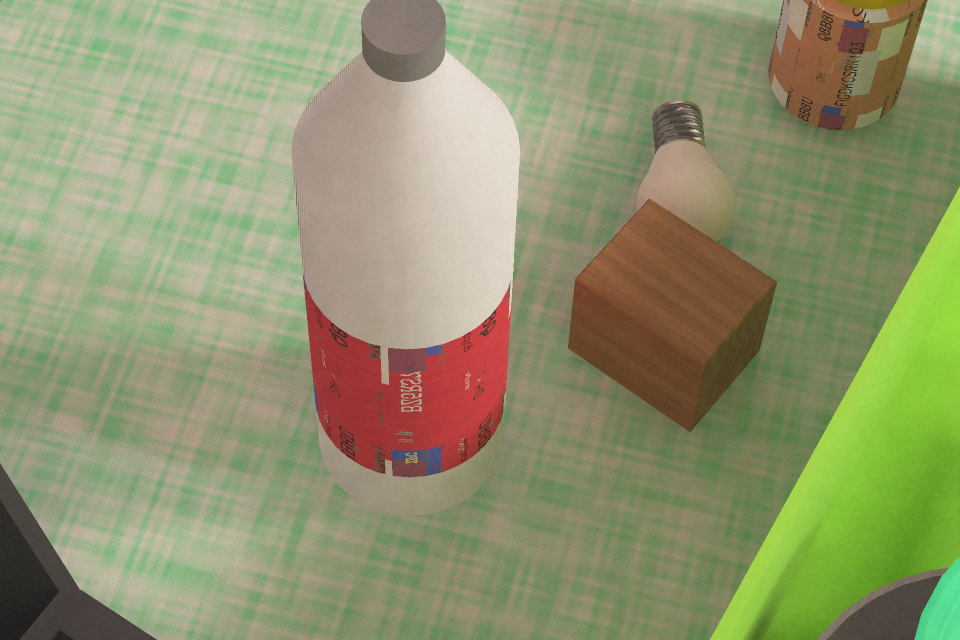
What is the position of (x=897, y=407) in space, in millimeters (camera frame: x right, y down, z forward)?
(200, 42, 1045)

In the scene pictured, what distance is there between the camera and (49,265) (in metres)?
1.083

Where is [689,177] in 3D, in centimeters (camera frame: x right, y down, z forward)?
(10.2, -6.9, 105.8)

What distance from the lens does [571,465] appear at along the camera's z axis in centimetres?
103.1

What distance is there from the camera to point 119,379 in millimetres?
1050

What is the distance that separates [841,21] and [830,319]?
14.6 cm

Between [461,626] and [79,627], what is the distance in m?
0.171

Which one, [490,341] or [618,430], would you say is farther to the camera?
[618,430]

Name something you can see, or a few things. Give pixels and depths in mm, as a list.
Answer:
- block (669,314): 997 mm
- bottle (407,264): 828 mm

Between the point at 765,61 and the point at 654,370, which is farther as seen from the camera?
the point at 765,61

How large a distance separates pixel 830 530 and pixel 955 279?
15.3 cm

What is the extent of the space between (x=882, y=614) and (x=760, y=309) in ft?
0.548

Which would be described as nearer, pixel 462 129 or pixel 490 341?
pixel 462 129

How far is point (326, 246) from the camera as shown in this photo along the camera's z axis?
2.754 feet

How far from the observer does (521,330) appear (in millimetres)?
1068

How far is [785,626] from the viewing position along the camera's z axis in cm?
98.6

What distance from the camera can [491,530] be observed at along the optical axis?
3.323 ft

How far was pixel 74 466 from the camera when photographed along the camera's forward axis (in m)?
1.026
